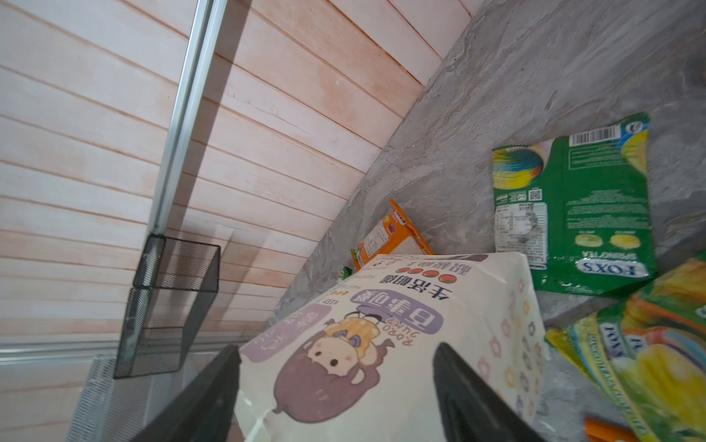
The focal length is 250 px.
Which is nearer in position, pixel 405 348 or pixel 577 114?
pixel 405 348

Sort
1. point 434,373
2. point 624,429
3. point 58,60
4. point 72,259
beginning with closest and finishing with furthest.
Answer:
point 434,373 < point 624,429 < point 58,60 < point 72,259

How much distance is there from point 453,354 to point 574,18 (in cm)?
44.3

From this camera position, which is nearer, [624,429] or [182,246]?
[624,429]

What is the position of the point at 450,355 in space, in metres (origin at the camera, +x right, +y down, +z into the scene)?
(0.038, 0.044, 0.084)

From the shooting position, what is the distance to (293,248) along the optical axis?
69.8 cm

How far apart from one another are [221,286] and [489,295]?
70.5 cm

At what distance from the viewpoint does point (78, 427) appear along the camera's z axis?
1.798 ft

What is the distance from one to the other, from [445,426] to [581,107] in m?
0.373

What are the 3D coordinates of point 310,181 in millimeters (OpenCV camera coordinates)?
(-64, -79, 565)

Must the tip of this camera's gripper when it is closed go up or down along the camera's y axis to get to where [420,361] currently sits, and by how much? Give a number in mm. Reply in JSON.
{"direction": "down", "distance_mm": 28}

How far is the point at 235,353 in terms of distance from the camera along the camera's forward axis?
92 mm

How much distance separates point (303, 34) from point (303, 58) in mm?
32

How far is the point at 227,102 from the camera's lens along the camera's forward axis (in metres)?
0.420

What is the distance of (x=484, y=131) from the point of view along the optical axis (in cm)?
37.8

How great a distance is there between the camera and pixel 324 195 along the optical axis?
1.973 ft

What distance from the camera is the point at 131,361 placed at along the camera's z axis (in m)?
0.553

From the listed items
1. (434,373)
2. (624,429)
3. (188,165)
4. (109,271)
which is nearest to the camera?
(434,373)

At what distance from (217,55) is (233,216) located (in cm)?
30.8

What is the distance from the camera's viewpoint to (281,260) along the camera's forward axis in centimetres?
71.6

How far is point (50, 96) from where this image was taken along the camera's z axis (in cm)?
35.6

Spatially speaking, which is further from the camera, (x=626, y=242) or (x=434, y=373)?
(x=626, y=242)

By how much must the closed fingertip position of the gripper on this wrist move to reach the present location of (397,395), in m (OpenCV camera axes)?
(0.031, 0.037, 0.035)

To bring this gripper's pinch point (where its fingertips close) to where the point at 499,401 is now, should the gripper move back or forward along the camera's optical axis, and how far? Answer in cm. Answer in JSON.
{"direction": "back", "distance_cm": 2.9}

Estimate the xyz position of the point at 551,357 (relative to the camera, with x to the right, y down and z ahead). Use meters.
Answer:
(0.230, 0.140, 0.266)

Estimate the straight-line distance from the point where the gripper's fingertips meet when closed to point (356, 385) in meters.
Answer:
0.059

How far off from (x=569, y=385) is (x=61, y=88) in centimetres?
72.5
